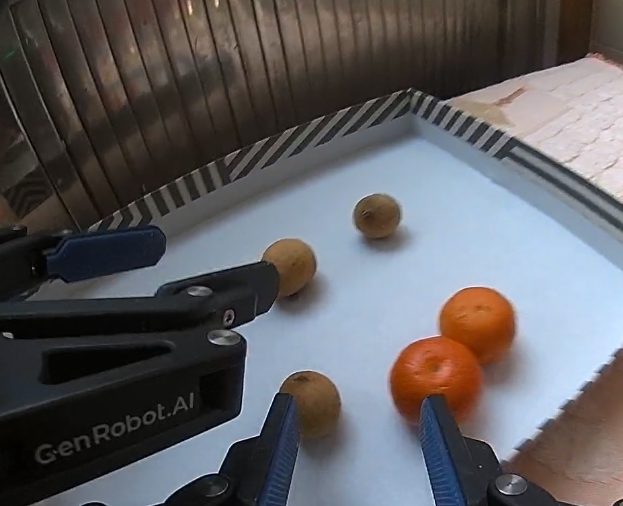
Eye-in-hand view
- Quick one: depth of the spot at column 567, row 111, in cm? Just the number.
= 32.1
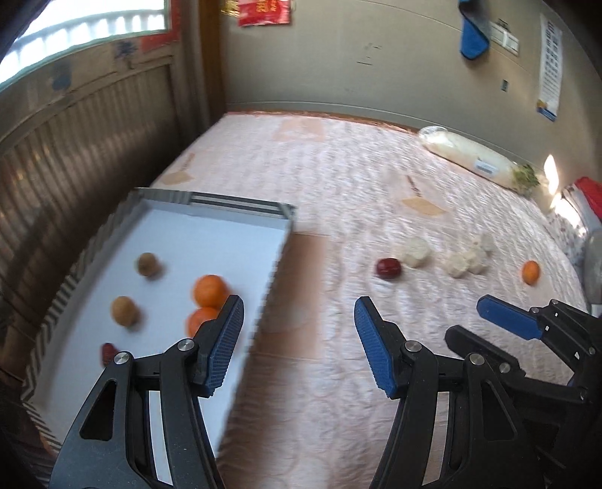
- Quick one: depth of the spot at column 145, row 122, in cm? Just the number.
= 38.5
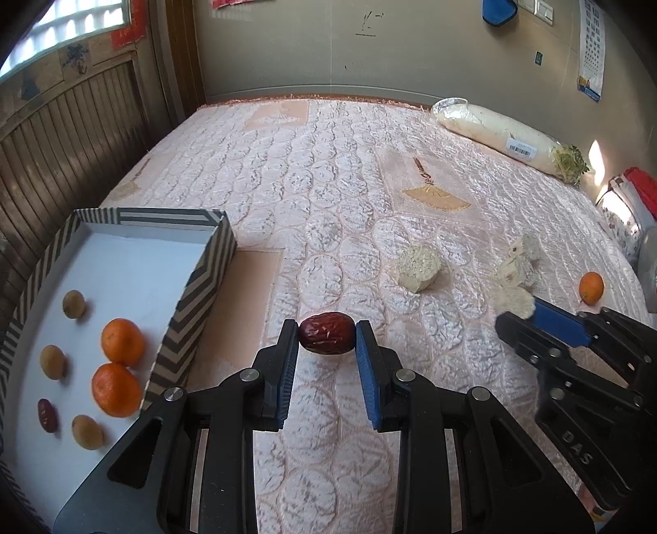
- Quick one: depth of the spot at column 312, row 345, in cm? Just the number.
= 11.5
